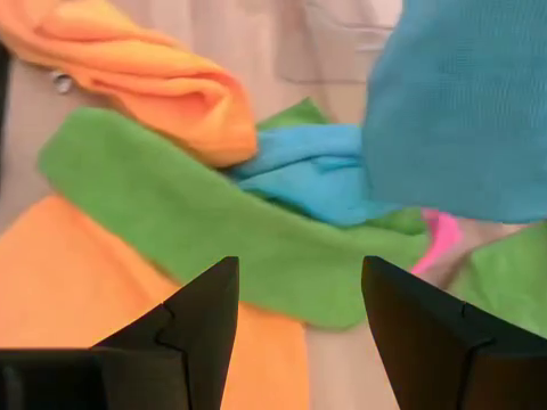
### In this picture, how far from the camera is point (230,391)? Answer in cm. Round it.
I'd estimate 28cm.

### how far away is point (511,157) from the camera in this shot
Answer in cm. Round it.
I'd say 20cm.

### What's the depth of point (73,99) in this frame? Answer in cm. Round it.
Somewhere near 38cm.

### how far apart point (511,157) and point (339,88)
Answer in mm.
246mm or so.

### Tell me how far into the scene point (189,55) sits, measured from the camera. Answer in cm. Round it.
Estimated at 37cm.

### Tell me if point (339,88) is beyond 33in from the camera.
Nope.

